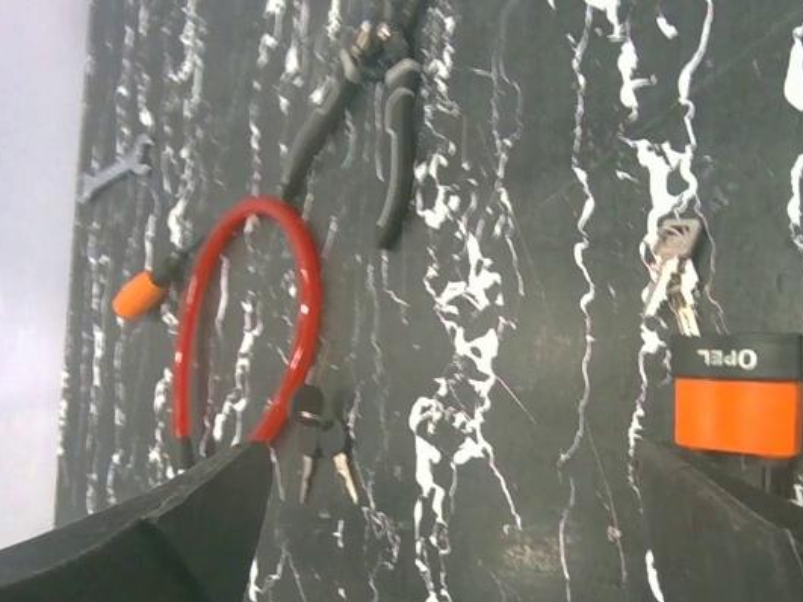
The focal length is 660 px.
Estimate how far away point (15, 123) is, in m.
0.747
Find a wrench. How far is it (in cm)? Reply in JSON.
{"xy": [129, 165], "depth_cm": 62.8}
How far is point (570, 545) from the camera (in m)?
0.288
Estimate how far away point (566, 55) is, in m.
0.305
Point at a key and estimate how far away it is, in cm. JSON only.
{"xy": [676, 230], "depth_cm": 26.2}
